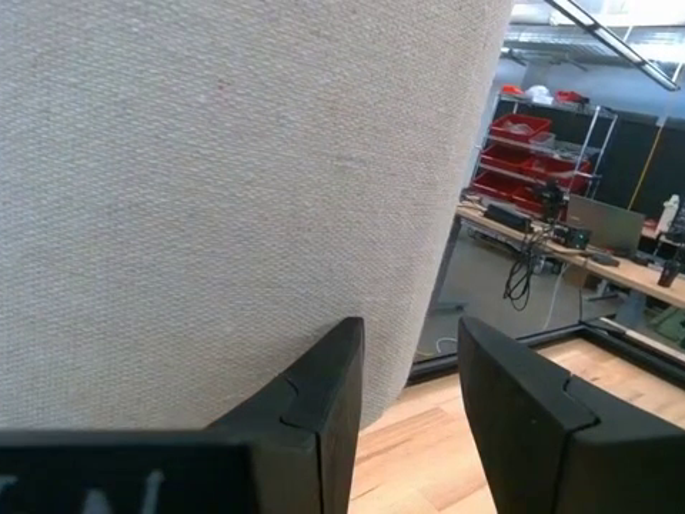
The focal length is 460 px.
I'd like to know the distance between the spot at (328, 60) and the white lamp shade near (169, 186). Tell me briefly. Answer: Somewhere around 0.043 m.
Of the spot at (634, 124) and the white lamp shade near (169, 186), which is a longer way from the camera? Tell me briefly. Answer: The spot at (634, 124) is more distant.
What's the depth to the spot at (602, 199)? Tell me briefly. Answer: It's roughly 4.820 m from the lens.
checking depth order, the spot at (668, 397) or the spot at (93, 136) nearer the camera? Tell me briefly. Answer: The spot at (93, 136) sits closer.
